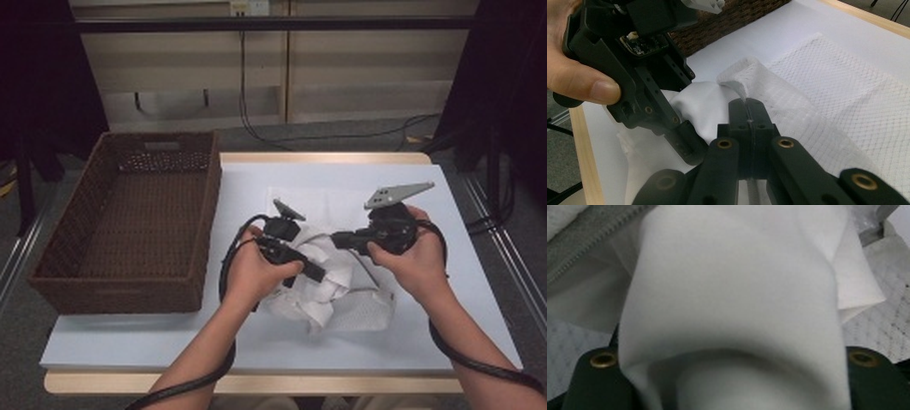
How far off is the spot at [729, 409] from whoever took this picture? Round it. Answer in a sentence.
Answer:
The distance between the lens and the spot at [729, 409] is 6 centimetres.
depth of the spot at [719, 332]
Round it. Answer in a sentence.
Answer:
The depth of the spot at [719, 332] is 6 centimetres.
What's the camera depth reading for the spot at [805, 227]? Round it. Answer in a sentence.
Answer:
The distance from the camera to the spot at [805, 227] comes out to 7 centimetres.
